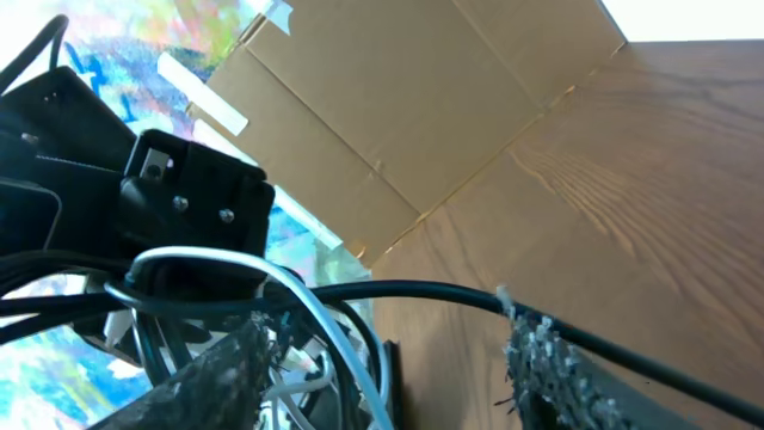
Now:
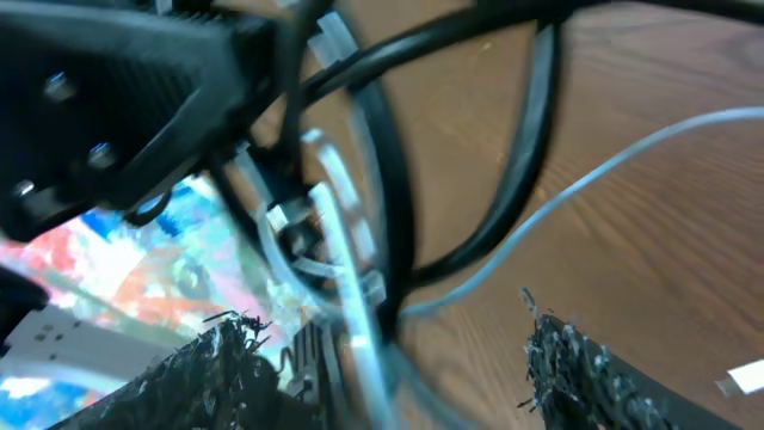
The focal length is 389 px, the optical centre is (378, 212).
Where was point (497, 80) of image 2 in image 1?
[582, 124]
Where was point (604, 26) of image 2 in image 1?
[704, 77]
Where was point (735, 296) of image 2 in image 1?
out of view
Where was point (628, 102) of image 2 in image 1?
[728, 160]
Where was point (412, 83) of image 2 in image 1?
[494, 121]
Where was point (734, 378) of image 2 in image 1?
out of view
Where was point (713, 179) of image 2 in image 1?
out of view
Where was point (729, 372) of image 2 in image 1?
out of view
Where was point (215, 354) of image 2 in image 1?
on the gripper
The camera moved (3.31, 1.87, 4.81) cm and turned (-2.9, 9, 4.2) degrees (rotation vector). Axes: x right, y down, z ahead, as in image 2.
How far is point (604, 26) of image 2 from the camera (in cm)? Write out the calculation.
Match in image 1: (704, 77)
Lens distortion: small
With the camera's turn undone = (704, 77) rotated by (2.9, -9, -4.2) degrees = (606, 51)
Disparity in y = 51 - 26 = 25 px
Pixels from centre = 51 - 212 = -161 px
Depth = (focal length * move down - pixels from centre * move ahead) / disparity = (389 * 1.87 - (-161) * 4.81) / 25 = (727.43 - (-774.41)) / 25 = 1501.84 / 25 = 60.1 cm
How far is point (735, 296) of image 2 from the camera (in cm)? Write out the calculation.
Match in image 1: out of view, so can't triangulate
Estimated depth ~ 28.0 cm
